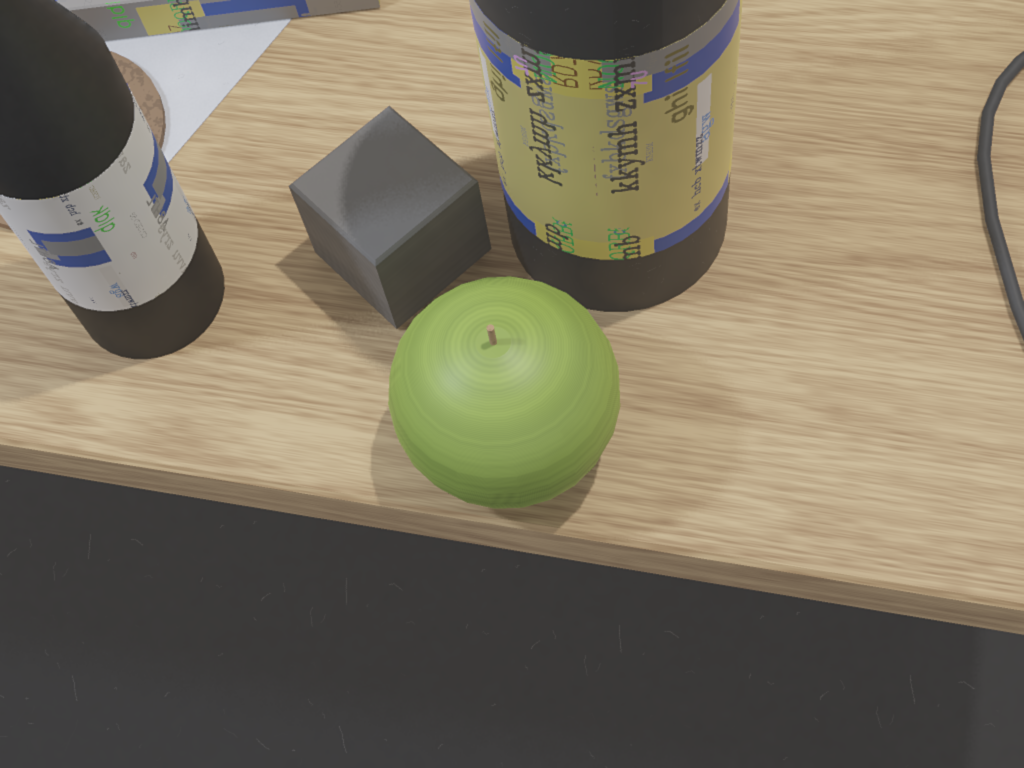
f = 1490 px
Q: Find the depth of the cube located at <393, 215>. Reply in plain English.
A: Somewhere near 21.7 inches.
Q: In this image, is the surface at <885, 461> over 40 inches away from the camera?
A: no
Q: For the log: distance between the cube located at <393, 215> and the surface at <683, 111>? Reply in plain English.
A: Just about 5.0 inches.
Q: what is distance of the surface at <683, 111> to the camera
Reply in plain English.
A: About 18.8 inches from the camera.
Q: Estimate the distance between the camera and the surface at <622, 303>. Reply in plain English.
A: Approximately 22.7 inches.
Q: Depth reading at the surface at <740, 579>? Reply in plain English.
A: The surface at <740, 579> sits about 21.6 inches away.
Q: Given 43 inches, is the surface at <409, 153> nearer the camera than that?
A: yes
